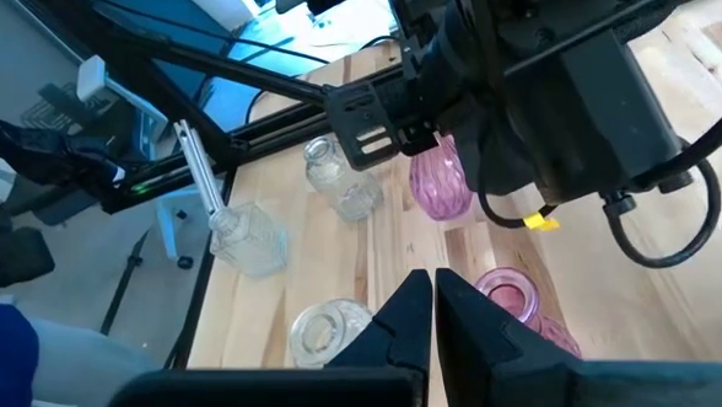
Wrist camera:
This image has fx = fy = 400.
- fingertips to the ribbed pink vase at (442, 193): 23.5 cm.
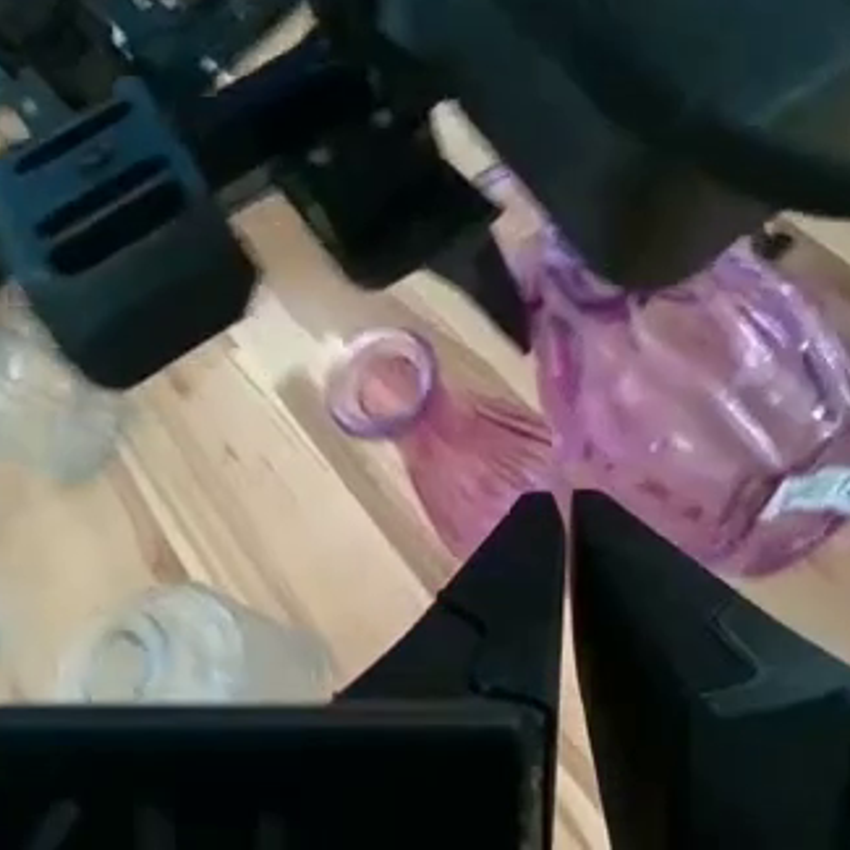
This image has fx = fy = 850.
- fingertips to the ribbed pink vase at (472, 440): 18.2 cm.
